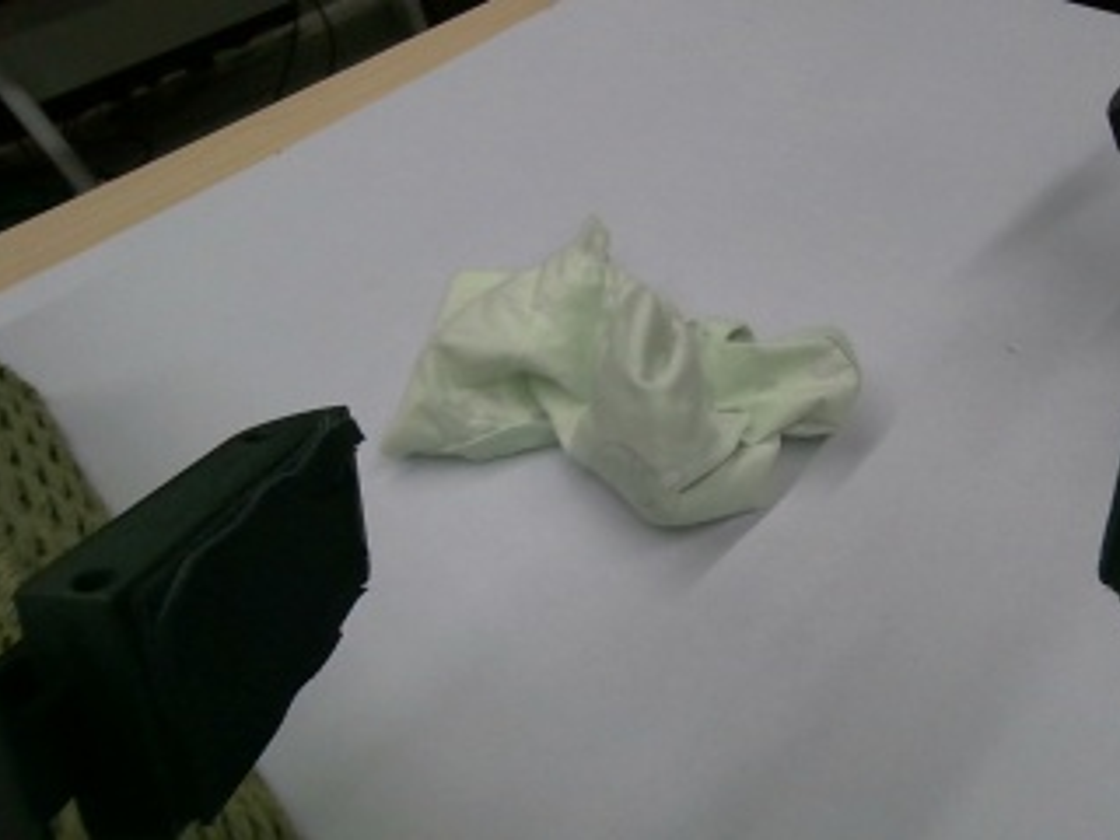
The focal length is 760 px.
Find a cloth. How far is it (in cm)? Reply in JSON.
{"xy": [565, 358], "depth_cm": 26.6}
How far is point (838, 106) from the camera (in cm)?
40.3
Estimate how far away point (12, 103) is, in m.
1.301
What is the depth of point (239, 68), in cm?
183.0
